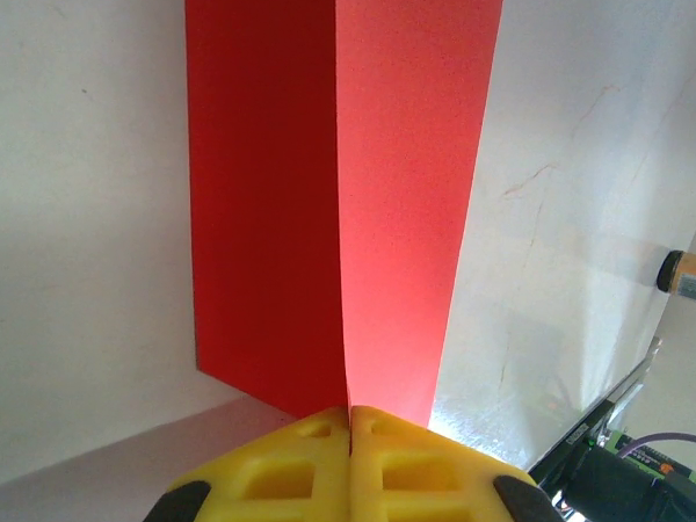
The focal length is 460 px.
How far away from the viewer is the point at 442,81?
0.125 m

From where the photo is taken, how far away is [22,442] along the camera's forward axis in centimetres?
8.1

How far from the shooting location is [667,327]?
62.1 centimetres

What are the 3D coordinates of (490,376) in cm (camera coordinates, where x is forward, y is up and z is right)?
(22.7, -5.7, 7.1)

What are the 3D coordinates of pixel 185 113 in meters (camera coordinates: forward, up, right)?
(0.081, 0.027, -0.029)

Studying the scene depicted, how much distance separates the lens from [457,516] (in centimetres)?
5.8

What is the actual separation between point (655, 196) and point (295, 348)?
346 millimetres

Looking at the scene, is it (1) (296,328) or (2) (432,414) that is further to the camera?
(2) (432,414)

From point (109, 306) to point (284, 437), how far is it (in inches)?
1.58

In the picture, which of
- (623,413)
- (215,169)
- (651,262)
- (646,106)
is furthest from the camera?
(623,413)

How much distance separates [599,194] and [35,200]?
0.259 meters

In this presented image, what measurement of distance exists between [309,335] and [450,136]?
0.076 meters

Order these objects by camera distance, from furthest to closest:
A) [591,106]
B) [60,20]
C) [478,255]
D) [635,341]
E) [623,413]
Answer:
1. [623,413]
2. [635,341]
3. [591,106]
4. [478,255]
5. [60,20]

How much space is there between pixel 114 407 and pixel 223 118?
0.061 meters

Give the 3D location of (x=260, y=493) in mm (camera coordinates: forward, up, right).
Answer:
(72, -37, -14)

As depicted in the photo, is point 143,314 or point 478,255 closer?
point 143,314

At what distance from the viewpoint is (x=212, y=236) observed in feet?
0.297

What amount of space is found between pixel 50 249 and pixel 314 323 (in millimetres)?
52

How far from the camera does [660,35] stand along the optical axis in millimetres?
233

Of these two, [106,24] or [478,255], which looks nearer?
[106,24]

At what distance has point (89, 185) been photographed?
0.244 feet

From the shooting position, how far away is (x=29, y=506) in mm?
86

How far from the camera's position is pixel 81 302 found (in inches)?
3.14
